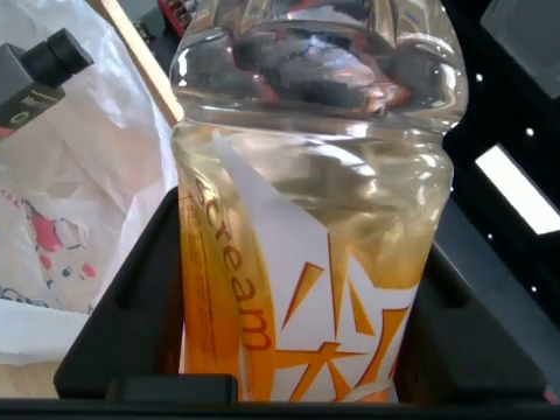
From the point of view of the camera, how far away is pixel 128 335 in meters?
0.07

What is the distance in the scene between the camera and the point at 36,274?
0.30m

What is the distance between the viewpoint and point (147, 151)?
35.8 centimetres

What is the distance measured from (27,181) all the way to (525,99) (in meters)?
3.40

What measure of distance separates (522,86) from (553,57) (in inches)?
12.11

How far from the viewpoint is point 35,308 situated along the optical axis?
0.20m

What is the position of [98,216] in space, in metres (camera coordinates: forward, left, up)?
(0.437, 0.214, -0.008)

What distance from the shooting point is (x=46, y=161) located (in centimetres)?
40.0

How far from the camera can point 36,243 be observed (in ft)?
1.08

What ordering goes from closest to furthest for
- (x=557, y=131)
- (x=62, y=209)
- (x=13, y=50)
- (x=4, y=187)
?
(x=13, y=50), (x=4, y=187), (x=62, y=209), (x=557, y=131)

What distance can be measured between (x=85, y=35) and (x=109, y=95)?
54mm

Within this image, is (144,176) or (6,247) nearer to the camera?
(6,247)

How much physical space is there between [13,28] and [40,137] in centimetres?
11.6

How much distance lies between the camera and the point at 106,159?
1.315 feet

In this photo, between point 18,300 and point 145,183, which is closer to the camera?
point 18,300

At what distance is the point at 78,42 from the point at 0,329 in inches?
10.09

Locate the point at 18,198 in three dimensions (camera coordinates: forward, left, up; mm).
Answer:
(336, 241, 10)

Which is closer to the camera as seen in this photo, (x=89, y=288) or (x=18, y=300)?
(x=18, y=300)

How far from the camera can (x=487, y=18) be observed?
286.3cm

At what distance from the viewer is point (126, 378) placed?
6.1 cm

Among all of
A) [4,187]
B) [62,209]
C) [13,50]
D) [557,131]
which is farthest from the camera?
[557,131]

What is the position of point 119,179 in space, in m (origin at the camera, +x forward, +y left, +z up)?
(0.409, 0.176, 0.034)

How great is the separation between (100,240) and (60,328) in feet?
0.77
